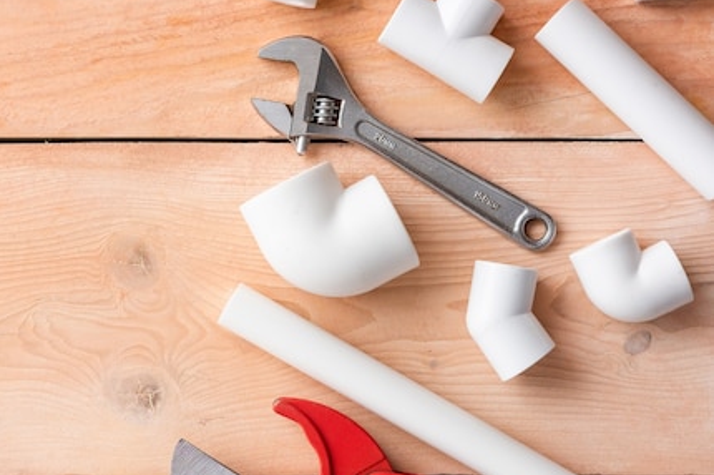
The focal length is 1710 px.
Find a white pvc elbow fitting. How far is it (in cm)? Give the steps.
Pixel: (331, 233)
Edges: (241, 206), (417, 259)
Span in pixels = √((417 − 241)² + (259 − 206)²) = 184 px
Real span ≈ 8.0 cm
Distance = focal length × real span ÷ span in pixels = 1710 × 8.0 ÷ 184 = 74.3 cm
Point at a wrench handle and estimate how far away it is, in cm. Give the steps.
Pixel: (459, 185)
Edges: (356, 123), (552, 239)
Span in pixels = √((552 − 356)² + (239 − 123)²) = 228 px
Real span ≈ 10.1 cm
Distance = focal length × real span ÷ span in pixels = 1710 × 10.1 ÷ 228 = 75.8 cm
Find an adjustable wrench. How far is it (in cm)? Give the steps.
Pixel: (366, 130)
Edges: (259, 53), (552, 239)
Span in pixels = √((552 − 259)² + (239 − 53)²) = 347 px
Real span ≈ 15.4 cm
Distance = focal length × real span ÷ span in pixels = 1710 × 15.4 ÷ 347 = 75.9 cm
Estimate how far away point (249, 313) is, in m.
0.758
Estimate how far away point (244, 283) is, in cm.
77.5
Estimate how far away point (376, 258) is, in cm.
74.1
